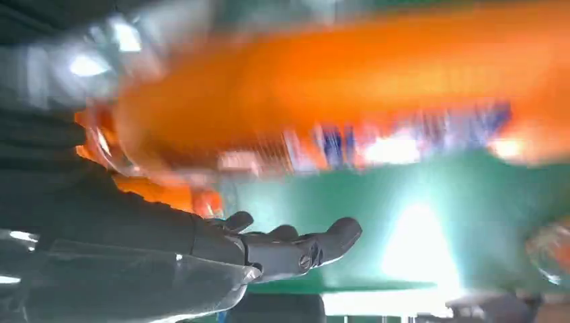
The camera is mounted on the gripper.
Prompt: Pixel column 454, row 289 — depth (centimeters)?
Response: 75.2 centimeters

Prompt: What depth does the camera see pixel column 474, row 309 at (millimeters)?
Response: 1000 millimeters

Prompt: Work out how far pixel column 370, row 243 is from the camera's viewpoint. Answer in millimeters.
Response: 444 millimeters

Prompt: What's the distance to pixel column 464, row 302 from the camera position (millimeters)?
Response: 930 millimeters

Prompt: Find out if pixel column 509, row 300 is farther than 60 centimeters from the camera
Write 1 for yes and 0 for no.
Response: 1

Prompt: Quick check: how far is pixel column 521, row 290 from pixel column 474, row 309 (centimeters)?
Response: 34.4 centimeters

